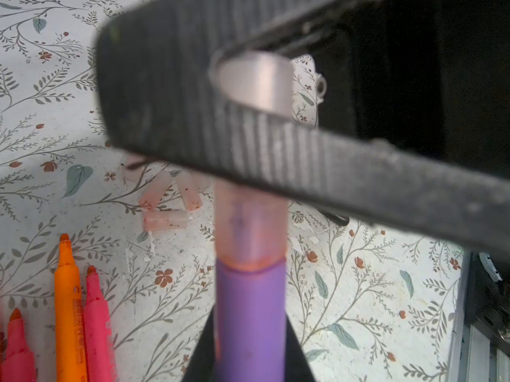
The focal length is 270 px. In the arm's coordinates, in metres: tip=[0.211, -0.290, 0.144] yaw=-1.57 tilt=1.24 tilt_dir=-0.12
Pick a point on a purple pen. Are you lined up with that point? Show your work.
Purple pen: at (250, 321)
Spot straight below the gripper: (185, 371)
Error right in the picture: about -0.015 m (measured parallel to the ground, though from here the point appears right of the landing spot)
Error up in the picture: about -0.015 m (measured parallel to the ground, though from here the point appears above the landing spot)
Picture right, in the arm's axes = (cos(yaw), sin(yaw)) = (cos(-1.57), sin(-1.57)) = (0.001, -1.000)
Picture up, in the arm's axes = (-sin(yaw), cos(yaw)) = (1.000, 0.001)
Move = error right * picture right + error up * picture up = -0.015 * (0.001, -1.000) + (-0.015) * (1.000, 0.001) = (-0.015, 0.015) m
Target = tip + move = (0.211, -0.290) + (-0.015, 0.015) = (0.196, -0.275) m
Length of the move = sqrt((-0.015)^2 + 0.015^2) = 0.021 m
Lined up (within 0.02 m)? 0.021 >= 0.02, so no
